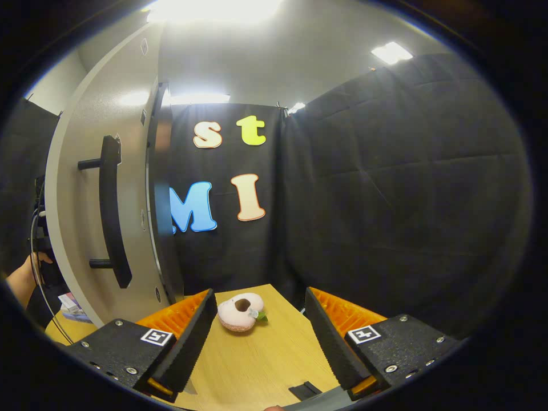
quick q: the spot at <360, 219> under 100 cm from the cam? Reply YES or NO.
YES
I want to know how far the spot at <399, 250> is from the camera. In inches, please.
About 21 in
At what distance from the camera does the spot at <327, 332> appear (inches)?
About 3 in
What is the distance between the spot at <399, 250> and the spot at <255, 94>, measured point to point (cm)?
About 277 cm
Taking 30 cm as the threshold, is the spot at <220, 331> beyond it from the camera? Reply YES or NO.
YES
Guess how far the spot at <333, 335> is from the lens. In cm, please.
About 7 cm
